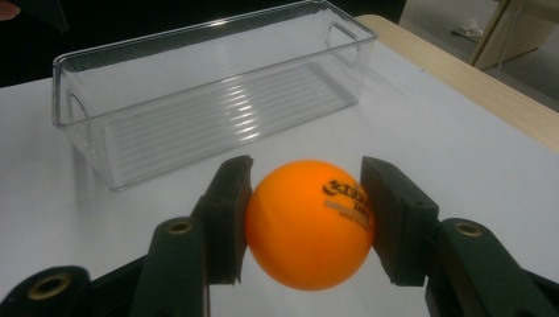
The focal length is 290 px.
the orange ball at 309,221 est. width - 3.5 centimeters
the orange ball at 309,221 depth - 7.2 centimeters
